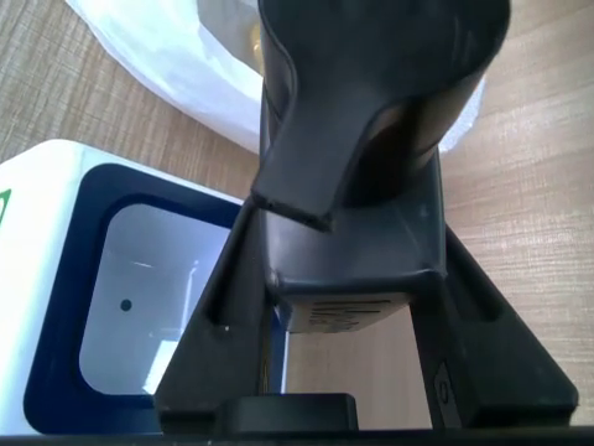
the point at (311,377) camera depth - 10.6 inches.
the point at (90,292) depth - 4.9 inches.
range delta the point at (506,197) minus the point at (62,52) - 9.3 inches.
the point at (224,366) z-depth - 2.8 inches.
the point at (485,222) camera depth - 16.9 inches.
